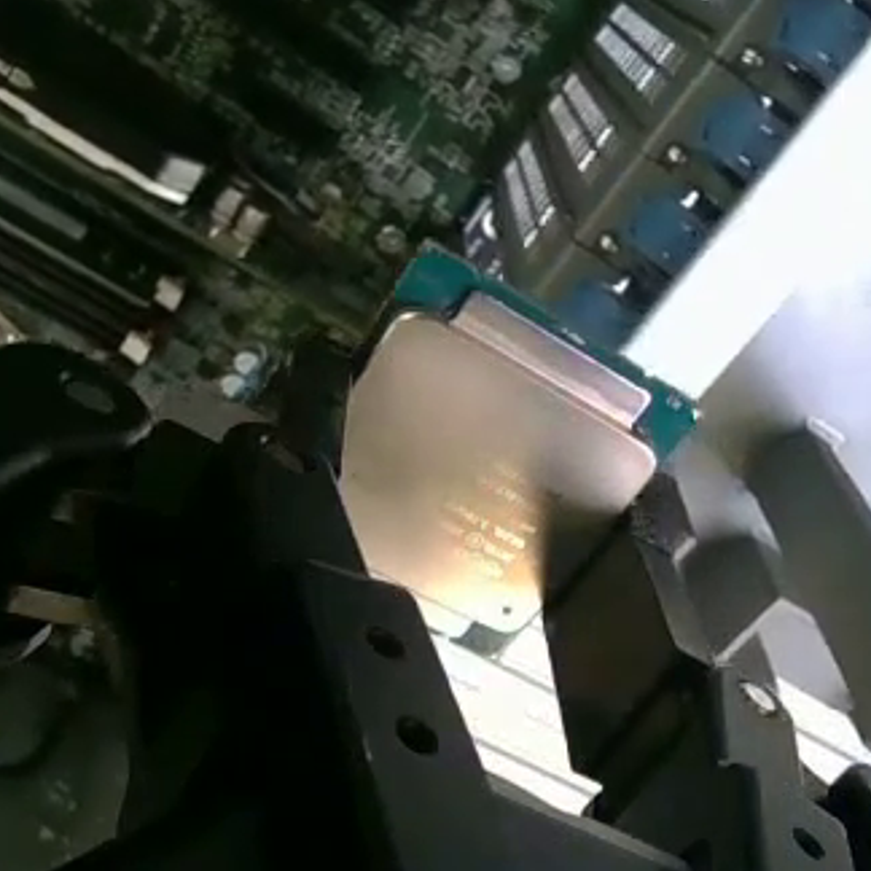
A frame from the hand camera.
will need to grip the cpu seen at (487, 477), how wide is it 1.7 inches
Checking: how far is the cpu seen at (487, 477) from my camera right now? 5.7 inches
